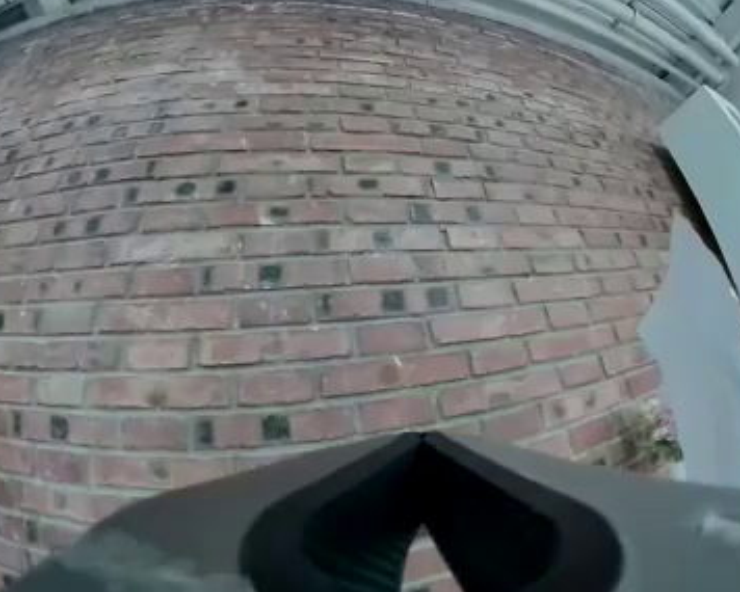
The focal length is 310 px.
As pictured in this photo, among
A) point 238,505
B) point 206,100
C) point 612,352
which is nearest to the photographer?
point 238,505

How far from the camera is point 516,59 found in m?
0.85

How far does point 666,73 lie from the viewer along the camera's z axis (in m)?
1.05

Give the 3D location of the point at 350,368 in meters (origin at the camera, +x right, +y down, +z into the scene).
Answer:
(-0.030, 0.109, 0.468)

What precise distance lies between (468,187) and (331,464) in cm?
63.2

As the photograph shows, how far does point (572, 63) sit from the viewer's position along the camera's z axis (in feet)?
3.08

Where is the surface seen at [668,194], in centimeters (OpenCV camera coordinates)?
(100.6, -33.6, 74.8)

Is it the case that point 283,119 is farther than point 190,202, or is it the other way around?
point 283,119

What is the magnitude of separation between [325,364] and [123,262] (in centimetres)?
38.5

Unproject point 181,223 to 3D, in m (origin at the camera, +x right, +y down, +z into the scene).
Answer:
(-0.331, -0.122, 0.505)

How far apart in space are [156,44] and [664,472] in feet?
5.45

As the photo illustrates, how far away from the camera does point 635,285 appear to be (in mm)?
595

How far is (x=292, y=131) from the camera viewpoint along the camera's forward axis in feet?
1.96

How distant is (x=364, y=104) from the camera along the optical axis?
0.65m

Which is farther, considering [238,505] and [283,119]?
[283,119]

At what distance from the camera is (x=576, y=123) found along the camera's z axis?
2.529ft

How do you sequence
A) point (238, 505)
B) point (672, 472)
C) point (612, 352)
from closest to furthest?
1. point (238, 505)
2. point (672, 472)
3. point (612, 352)

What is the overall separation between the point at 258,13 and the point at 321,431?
1148 millimetres

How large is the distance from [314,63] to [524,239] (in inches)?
26.80

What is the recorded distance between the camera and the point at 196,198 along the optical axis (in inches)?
20.60

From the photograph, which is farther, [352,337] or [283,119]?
[283,119]

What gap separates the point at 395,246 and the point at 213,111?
506 mm

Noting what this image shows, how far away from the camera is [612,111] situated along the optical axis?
856 mm
